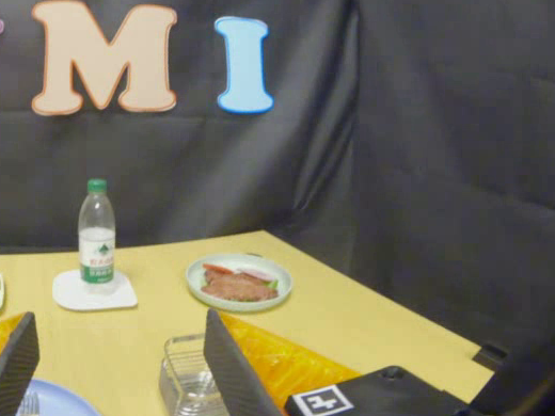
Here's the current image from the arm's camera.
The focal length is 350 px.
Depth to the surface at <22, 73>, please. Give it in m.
About 0.542 m.
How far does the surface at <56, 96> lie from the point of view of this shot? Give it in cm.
About 60.5 cm.
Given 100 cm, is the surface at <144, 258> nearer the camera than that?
Yes.
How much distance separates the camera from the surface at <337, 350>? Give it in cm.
About 48.5 cm.
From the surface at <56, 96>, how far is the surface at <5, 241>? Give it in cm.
About 42.1 cm.
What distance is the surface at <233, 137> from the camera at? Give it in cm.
About 90.9 cm.
